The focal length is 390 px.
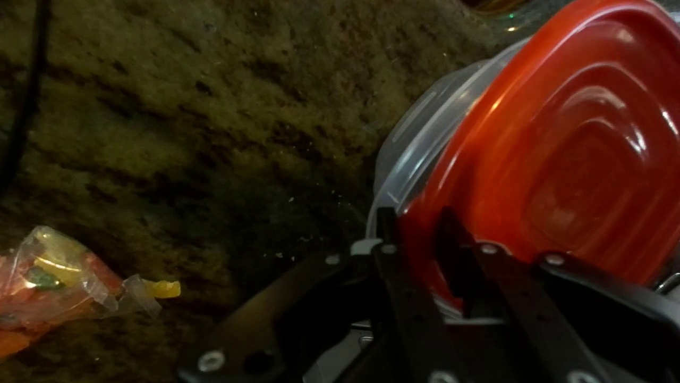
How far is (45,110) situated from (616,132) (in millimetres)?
283

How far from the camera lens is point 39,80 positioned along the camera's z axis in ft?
0.66

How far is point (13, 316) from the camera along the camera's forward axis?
220 mm

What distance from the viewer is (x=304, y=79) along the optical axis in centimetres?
23.8

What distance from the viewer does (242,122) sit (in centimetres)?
23.9

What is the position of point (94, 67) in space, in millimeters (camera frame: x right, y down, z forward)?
(-131, -66, 206)

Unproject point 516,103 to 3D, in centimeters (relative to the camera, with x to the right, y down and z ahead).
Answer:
(6.4, -3.3, 14.5)

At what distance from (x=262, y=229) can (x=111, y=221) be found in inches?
3.69

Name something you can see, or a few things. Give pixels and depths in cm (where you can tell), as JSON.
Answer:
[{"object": "clear plastic container", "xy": [409, 127]}, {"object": "red plastic lid", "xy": [579, 170], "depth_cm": 17.7}]

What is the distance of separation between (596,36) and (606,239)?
9.8cm

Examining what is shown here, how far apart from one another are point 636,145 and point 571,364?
0.15 meters

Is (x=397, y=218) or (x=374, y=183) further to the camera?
(x=374, y=183)

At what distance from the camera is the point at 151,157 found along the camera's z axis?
234 millimetres

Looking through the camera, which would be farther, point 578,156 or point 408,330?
point 578,156

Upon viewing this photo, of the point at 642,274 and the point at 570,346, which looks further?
the point at 642,274

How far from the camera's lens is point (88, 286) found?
21.1 cm

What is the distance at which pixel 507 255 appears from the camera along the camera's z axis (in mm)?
126

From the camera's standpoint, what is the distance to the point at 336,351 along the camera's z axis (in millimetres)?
242
